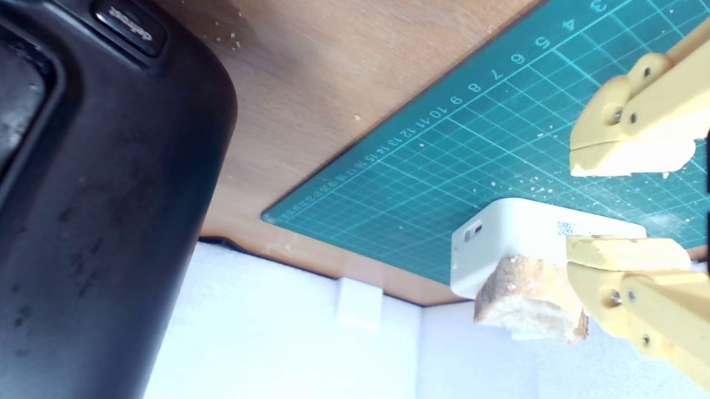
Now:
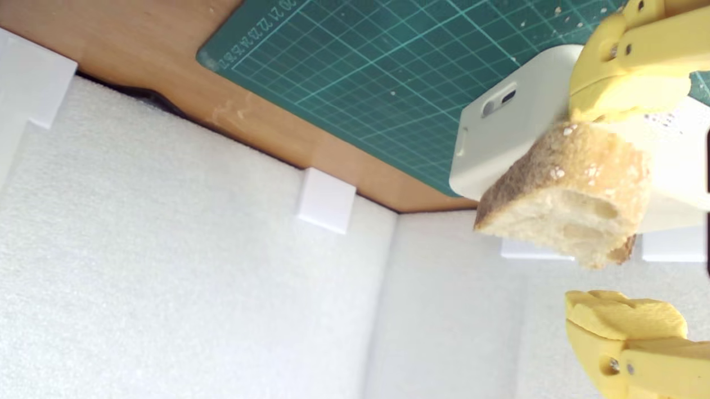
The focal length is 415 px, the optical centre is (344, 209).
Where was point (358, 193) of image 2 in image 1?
[385, 293]
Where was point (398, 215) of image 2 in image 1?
[422, 308]
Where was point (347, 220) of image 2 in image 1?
[380, 316]
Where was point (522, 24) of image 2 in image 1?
[474, 190]
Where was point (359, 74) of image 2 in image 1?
[375, 219]
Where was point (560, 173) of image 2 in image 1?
[513, 287]
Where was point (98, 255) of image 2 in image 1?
[188, 371]
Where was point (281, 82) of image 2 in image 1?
[320, 226]
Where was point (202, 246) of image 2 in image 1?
[264, 354]
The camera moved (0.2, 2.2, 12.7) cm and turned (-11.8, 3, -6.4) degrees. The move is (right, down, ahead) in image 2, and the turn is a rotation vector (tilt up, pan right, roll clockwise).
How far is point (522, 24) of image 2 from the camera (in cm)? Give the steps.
Match in image 1: (474, 190)
Lens distortion: small
Without the rotation = (474, 190) rotated by (11.8, -3, 6.4) degrees = (460, 117)
Shift in y = 117 - 24 = 93 px
Pixels from centre = 117 - 209 = -92 px
Depth = (focal length * move down - pixels from centre * move ahead) / shift = (415 * 2.2 - (-92) * 12.7) / 93 = (913 - (-1168.4)) / 93 = 2081.4 / 93 = 22.4 cm
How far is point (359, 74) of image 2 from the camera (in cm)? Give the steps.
Match in image 1: (375, 219)
Lens distortion: small
Without the rotation = (375, 219) rotated by (11.8, -3, 6.4) degrees = (357, 135)
Shift in y = 135 - 74 = 61 px
Pixels from centre = 135 - 209 = -74 px
Depth = (focal length * move down - pixels from centre * move ahead) / shift = (415 * 2.2 - (-74) * 12.7) / 61 = (913 - (-939.8)) / 61 = 1852.8 / 61 = 30.4 cm
